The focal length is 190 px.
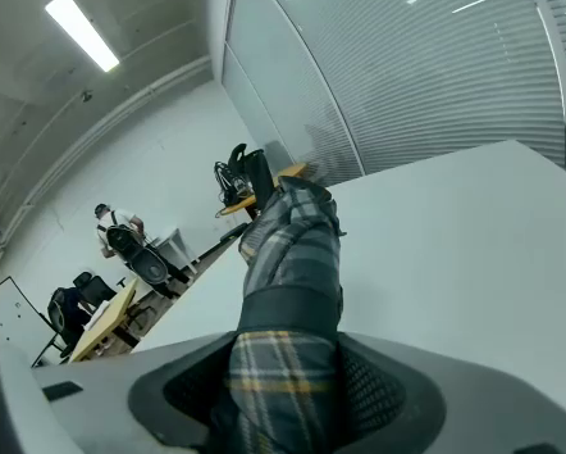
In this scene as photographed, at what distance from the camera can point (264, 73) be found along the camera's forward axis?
4.936ft

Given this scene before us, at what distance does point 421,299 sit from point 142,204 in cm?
360.1

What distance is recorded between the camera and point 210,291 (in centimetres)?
51.5

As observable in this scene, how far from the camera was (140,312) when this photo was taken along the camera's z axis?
256.5cm

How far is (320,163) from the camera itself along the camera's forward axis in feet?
5.49

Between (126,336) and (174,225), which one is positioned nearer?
(126,336)

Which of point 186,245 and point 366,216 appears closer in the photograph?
point 366,216

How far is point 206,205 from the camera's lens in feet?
10.15

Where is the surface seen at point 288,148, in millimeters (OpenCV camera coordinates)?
(60, -868, 2053)

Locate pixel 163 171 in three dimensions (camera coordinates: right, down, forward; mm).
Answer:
(-1919, -900, 2792)

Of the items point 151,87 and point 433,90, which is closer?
point 433,90

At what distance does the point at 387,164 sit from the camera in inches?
39.60

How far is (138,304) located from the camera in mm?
3027

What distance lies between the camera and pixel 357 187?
1.986 ft

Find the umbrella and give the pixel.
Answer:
(292, 259)

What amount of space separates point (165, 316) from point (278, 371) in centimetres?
60.2

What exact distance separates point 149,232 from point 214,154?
168.8cm

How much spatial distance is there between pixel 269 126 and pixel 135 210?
2.52 metres
